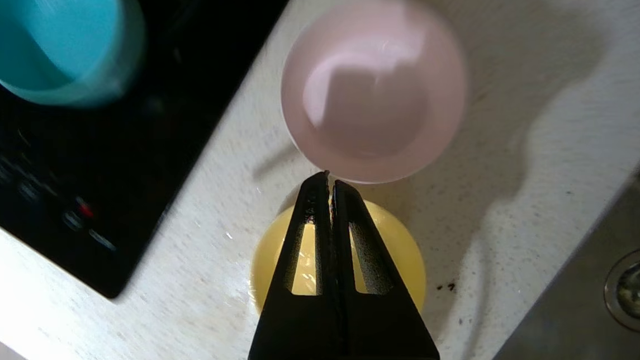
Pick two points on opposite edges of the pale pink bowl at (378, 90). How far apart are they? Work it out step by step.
Physical size ≈ 12.8 cm
Opposite edges: (281, 90), (467, 90)
Size in the image = 467 − 281 = 186 px
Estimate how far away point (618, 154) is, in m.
0.274
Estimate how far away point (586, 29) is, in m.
0.269
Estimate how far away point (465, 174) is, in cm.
28.3
